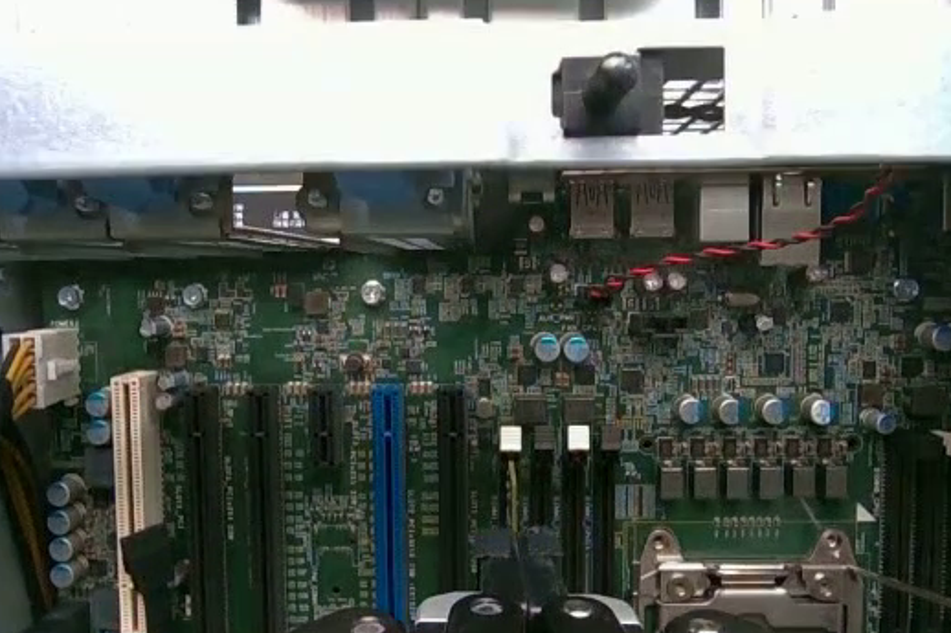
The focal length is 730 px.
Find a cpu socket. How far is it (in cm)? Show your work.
Location: (742, 580)
Edge pixels: (640, 568), (862, 595)
Span in pixels = sqrt((862 - 640)**2 + (595 - 568)**2) = 224 px
Real span ~ 7.3 cm
Depth = focal length * real span / span in pixels = 730 * 7.3 / 224 = 23.8 cm
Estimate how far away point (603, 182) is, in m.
0.209
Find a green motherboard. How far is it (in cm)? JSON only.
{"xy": [432, 353], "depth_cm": 23.4}
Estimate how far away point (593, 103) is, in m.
0.080
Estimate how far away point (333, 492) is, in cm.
23.8
